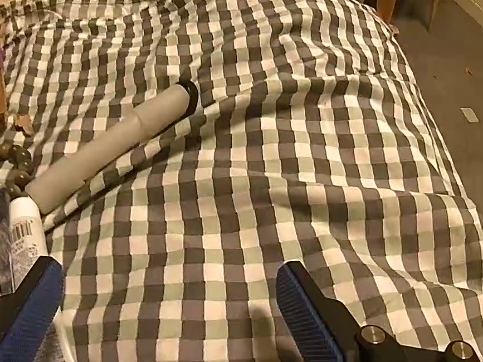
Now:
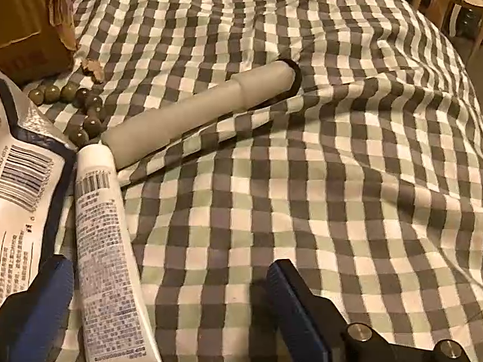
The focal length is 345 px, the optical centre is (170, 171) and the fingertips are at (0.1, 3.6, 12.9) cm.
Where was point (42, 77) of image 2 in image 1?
out of view
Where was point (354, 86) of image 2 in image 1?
[241, 96]
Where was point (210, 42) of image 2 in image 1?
[120, 76]
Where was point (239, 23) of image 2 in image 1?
[145, 51]
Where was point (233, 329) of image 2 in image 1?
[126, 341]
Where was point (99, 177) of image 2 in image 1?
[23, 226]
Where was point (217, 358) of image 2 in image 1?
out of view
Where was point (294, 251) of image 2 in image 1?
[182, 267]
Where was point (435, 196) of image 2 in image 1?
[332, 190]
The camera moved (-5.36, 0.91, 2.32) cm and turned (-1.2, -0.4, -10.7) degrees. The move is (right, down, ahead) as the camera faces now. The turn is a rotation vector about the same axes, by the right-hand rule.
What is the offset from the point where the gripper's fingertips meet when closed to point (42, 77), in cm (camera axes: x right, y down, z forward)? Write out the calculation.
Match in image 1: out of view, so can't triangulate
Depth by eye ≈ 23.4 cm
Right of the camera ≈ -9.4 cm
Down from the camera ≈ -6.9 cm
Offset = (right, down, depth) − fingertips = (-9.4, -6.9, 23.4) − (0.1, 3.6, 12.9) = (-9.5, -10.5, 10.5) cm
Between the fingers? no
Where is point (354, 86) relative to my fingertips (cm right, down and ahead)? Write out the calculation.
Match in image 1: (241, 96)
Lens distortion: too large to triangulate
Depth by eye ≈ 17.3 cm
Right of the camera ≈ 10.5 cm
Down from the camera ≈ -4.9 cm
Offset = (right, down, depth) − fingertips = (10.5, -4.9, 17.3) − (0.1, 3.6, 12.9) = (10.4, -8.5, 4.4) cm
Between the fingers? no
